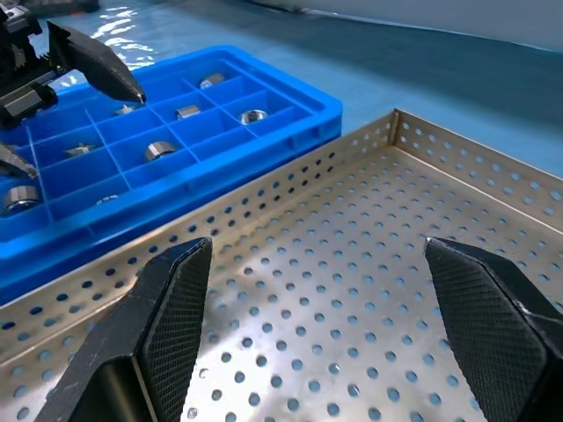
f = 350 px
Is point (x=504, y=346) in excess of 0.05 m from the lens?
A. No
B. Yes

B

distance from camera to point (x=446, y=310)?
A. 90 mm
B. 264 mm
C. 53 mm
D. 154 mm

A

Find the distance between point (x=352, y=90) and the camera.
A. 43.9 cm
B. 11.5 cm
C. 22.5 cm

A

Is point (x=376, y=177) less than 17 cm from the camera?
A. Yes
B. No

B

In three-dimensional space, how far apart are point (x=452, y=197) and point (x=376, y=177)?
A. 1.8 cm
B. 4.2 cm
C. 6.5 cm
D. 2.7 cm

C

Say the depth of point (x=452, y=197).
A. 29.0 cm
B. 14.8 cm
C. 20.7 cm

A

